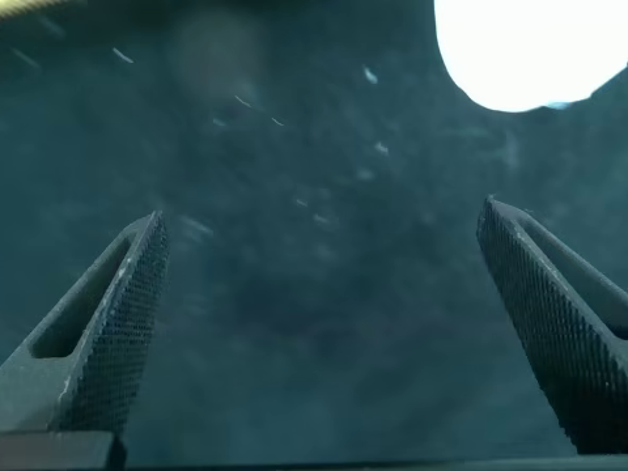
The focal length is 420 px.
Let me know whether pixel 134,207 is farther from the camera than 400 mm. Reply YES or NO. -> NO
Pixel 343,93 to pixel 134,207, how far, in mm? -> Estimated: 113 mm.
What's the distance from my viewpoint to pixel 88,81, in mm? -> I'd estimate 175 mm.
